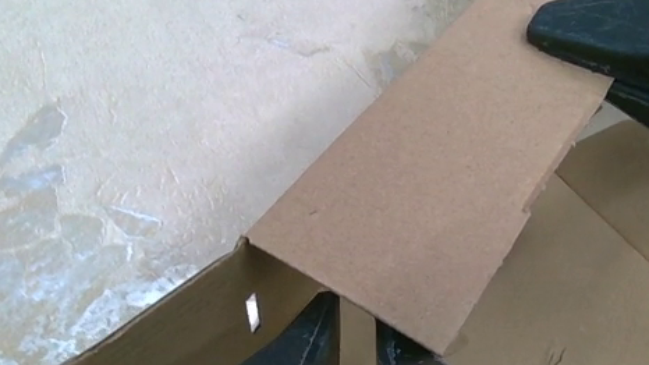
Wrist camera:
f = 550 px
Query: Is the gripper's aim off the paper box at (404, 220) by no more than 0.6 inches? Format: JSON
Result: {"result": false}
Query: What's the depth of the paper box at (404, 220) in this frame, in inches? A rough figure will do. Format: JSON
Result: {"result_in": 5}
